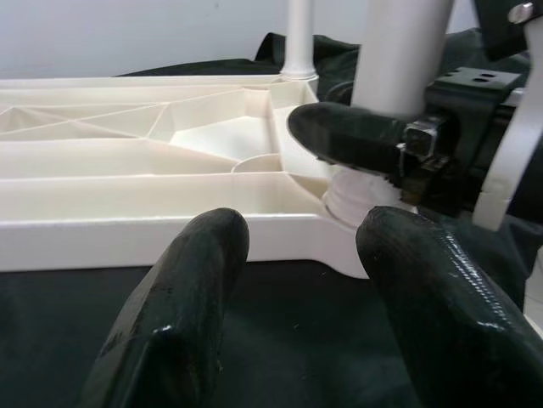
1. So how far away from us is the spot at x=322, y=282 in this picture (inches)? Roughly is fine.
It's 8in away.
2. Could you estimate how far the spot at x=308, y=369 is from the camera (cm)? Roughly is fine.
The spot at x=308, y=369 sits about 16cm away.
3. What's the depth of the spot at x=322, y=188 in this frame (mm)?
Depth: 202mm.
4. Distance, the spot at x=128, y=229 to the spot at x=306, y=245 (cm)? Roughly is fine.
It's about 10cm.
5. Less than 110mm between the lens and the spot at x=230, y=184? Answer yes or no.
No.
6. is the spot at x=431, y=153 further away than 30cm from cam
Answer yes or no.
No.
